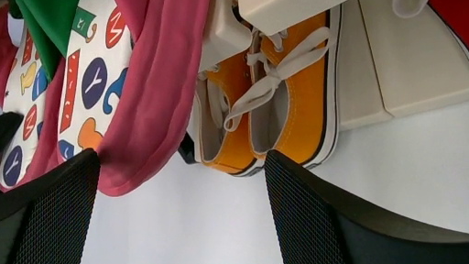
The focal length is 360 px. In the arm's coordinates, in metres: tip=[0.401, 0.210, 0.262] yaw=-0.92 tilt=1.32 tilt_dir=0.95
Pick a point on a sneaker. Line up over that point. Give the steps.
Sneaker: at (289, 102)
Spot straight below the gripper: (396, 197)
Gap right in the image: about -0.042 m
Gap up in the image: about 0.076 m
Image right, in the arm's axes = (cos(yaw), sin(yaw)) = (cos(-0.92), sin(-0.92)) = (0.606, -0.796)
Image up, in the arm's axes = (-sin(yaw), cos(yaw)) = (0.796, 0.606)
Move = gap right * image right + gap up * image up = -0.042 * (0.606, -0.796) + 0.076 * (0.796, 0.606) = (0.035, 0.079) m
Goal = tip + move = (0.401, 0.210) + (0.035, 0.079) = (0.436, 0.289) m
Length of the move = sqrt(0.035^2 + 0.079^2) = 0.086 m
Lined up before the move (within 0.02 m)? 0.086 >= 0.02, so no
